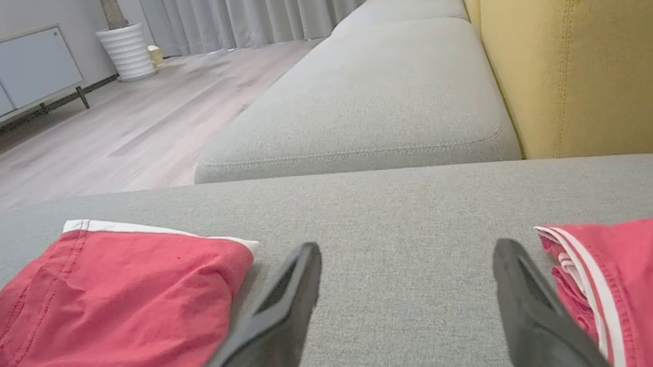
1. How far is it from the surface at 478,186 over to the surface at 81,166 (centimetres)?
197.7 cm or so.
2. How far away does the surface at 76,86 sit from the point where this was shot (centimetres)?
It's about 289.8 cm away.
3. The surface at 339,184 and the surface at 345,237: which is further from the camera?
The surface at 339,184.
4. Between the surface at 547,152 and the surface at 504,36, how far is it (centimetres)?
Best guess: 37.2 cm.
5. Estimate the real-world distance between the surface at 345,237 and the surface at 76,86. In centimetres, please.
Roughly 299.6 cm in a straight line.
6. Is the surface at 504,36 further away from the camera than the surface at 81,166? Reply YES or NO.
NO
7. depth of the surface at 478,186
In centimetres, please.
I'd estimate 42.7 cm.
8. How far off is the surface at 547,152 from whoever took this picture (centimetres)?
It's 59.2 cm away.
